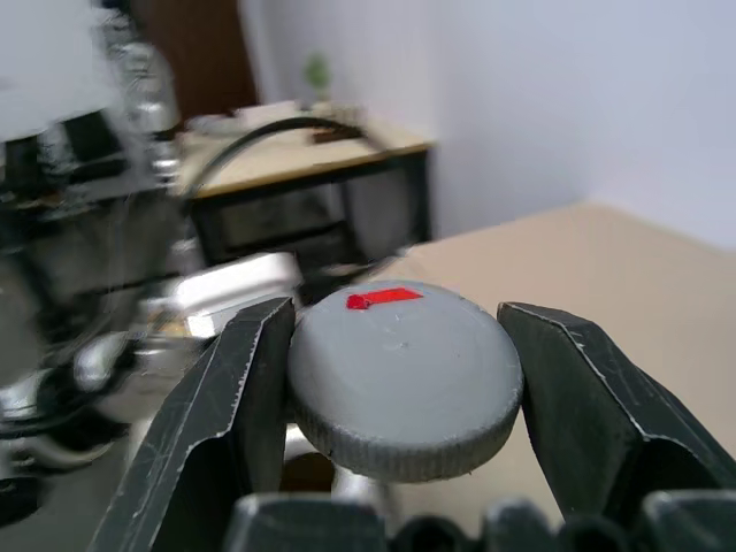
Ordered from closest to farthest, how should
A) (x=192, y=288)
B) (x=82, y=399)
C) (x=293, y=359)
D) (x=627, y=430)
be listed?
1. (x=627, y=430)
2. (x=293, y=359)
3. (x=192, y=288)
4. (x=82, y=399)

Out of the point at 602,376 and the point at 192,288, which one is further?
the point at 192,288

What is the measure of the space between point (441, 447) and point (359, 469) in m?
0.014

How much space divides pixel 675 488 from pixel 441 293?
5.7 centimetres

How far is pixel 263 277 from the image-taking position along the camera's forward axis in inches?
6.72

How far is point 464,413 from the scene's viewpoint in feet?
0.252

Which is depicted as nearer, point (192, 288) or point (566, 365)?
point (566, 365)

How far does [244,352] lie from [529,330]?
54mm

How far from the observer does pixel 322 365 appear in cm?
8.6

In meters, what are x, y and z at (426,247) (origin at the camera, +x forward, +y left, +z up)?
(0.740, -0.104, 0.045)

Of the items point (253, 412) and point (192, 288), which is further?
point (192, 288)

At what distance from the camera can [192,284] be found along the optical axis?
0.585 feet

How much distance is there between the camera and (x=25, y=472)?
0.288 m

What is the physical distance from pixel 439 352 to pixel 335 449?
2.8cm

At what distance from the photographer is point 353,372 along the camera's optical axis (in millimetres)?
84

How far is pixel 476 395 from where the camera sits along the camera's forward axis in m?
0.080

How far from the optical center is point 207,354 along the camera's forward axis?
0.073m

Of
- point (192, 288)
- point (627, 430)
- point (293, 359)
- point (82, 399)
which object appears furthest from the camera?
point (82, 399)

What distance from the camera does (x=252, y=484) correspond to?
0.214ft

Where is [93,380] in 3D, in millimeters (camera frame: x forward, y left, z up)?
(280, 167, -65)

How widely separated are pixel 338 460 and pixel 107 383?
0.256m

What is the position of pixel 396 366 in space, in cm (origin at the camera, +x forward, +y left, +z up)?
(8.6, -0.6, -1.7)
